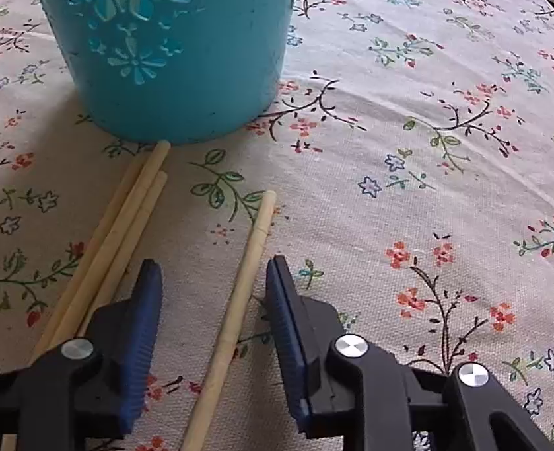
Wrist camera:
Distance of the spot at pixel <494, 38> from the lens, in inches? ~9.3 inches.
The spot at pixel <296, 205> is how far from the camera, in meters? ~0.151 meters.
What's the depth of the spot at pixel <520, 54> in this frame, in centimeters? ~22.8 centimeters.
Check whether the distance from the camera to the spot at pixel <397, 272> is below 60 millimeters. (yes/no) No.
